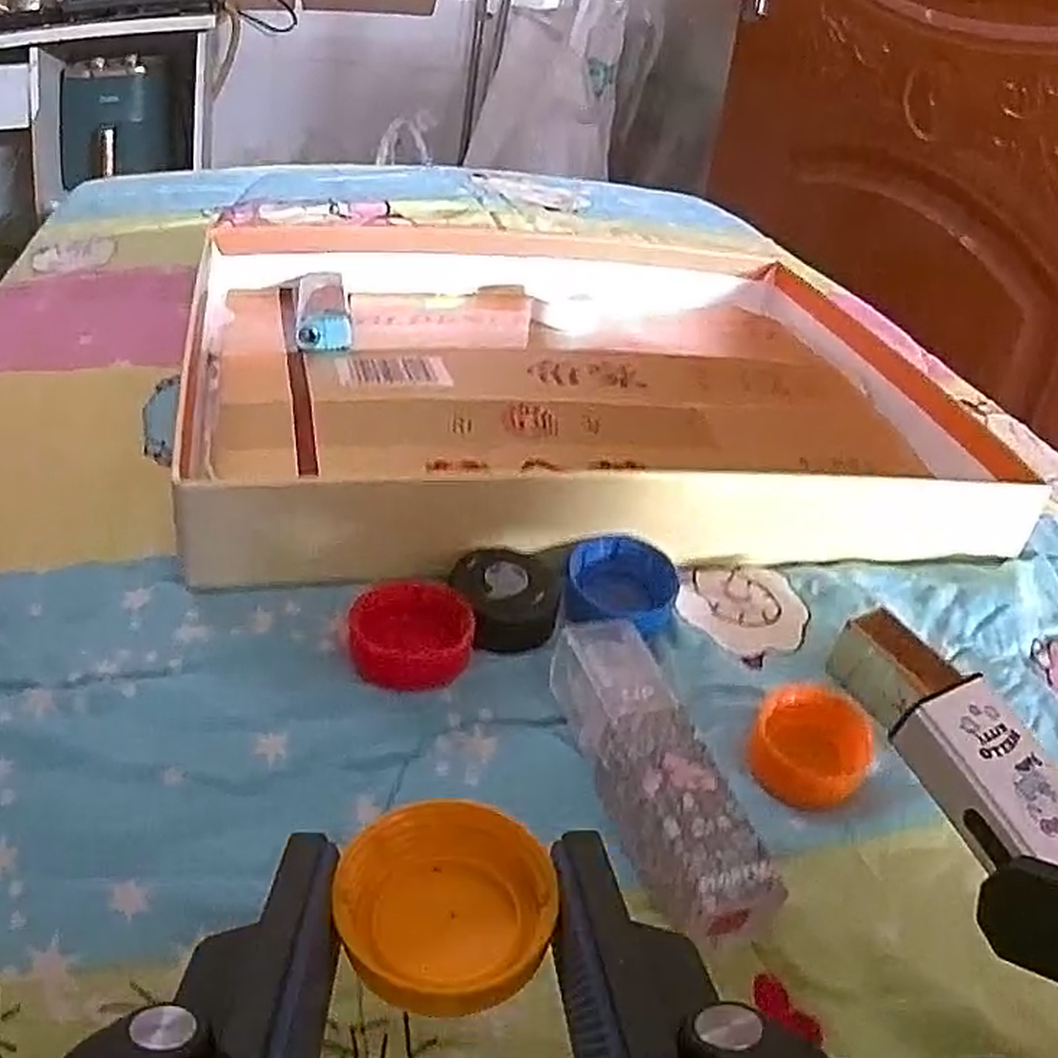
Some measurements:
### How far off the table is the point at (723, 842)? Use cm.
1.6 centimetres.

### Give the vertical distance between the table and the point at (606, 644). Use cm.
1.5 centimetres.

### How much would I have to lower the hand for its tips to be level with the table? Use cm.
3.7 centimetres.

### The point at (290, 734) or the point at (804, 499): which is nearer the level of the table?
The point at (290, 734).

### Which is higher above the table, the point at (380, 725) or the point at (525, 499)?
The point at (525, 499).

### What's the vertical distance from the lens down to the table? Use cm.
14.9 centimetres.

